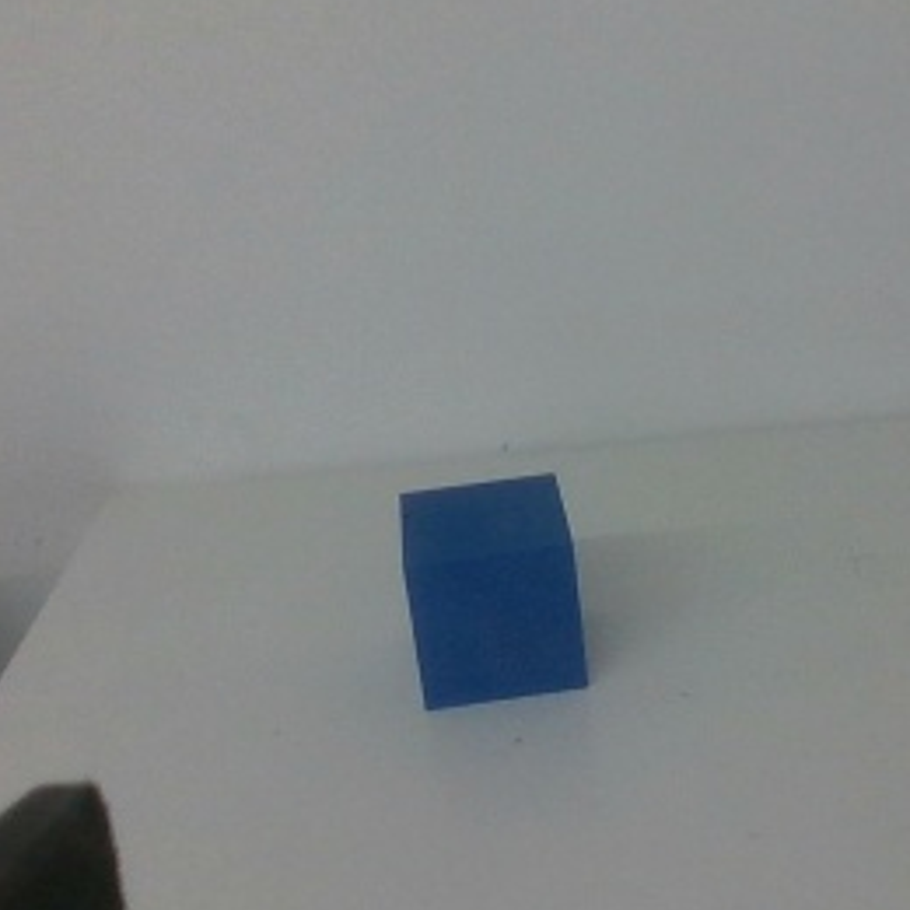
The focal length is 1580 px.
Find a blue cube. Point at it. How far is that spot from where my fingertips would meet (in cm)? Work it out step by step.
Where the fingertips would meet: at (604, 889), depth: about 11.9 cm
Blue cube: at (488, 530), depth: about 48.5 cm
Forward = object depth - fingertip depth = 48.5 - 11.9 = 36.6 cm
Right of the fingertips: about -2.3 cm
Down from the fingertips: about -1.5 cm
Straight-line distance = sqrt(forward^2 + right^2 + down^2) = sqrt(36.6^2 + (-2.3)^2 + (-1.5)^2) = 36.7 cm
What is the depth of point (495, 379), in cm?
65.7
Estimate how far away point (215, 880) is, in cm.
42.8
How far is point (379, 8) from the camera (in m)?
0.590
